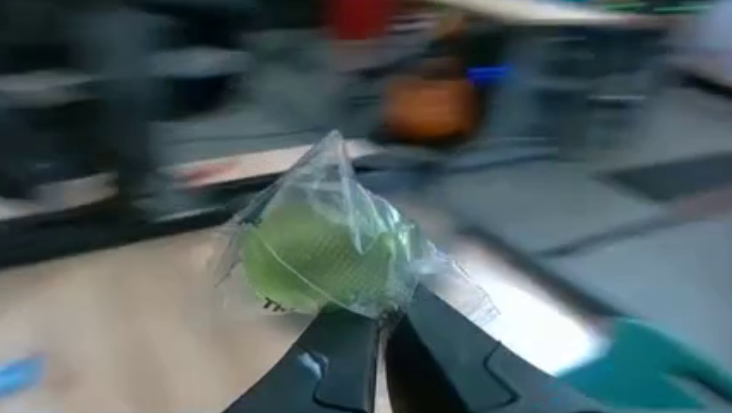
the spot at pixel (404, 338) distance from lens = 0.3 feet.
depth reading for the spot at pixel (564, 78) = 11.2 feet.
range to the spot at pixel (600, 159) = 11.4 feet.
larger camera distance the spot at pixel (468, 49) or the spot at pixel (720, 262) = The spot at pixel (468, 49).
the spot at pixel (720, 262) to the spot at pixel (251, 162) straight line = 7.9 feet.
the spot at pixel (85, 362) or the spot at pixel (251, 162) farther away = The spot at pixel (251, 162).
